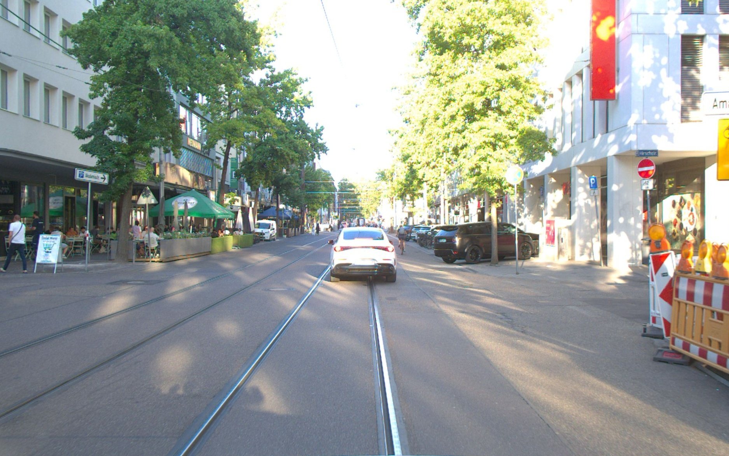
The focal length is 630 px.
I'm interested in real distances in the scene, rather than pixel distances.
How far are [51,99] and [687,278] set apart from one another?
92.0 feet

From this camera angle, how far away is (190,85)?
24.7 meters

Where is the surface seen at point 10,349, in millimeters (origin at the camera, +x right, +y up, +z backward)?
(-4501, -1466, -8051)

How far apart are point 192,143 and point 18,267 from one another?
28.1m

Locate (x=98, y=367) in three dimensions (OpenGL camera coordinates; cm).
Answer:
(-294, -147, -700)

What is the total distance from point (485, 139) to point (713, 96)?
1871 centimetres

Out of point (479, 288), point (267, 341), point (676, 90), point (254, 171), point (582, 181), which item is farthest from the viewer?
point (254, 171)

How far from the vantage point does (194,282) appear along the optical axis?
1731 centimetres

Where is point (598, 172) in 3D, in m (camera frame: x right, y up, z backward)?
(9.62, 2.16, -25.68)

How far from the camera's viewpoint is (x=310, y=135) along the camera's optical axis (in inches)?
2212

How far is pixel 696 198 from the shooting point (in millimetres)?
23495

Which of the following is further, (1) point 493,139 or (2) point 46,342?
(1) point 493,139

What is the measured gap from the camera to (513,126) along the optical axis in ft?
86.2

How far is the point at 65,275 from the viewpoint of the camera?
65.3 feet

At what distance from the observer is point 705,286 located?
7.00 metres

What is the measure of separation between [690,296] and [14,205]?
27.9 meters

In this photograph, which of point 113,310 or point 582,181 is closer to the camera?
point 113,310

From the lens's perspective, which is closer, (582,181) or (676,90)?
(676,90)

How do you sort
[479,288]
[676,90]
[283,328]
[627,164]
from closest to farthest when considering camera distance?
[283,328] → [479,288] → [676,90] → [627,164]

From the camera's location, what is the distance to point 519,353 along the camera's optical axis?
7778 millimetres

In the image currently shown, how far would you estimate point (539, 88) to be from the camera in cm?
3150

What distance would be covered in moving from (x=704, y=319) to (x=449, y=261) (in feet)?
70.1

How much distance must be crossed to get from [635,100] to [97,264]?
20189 mm
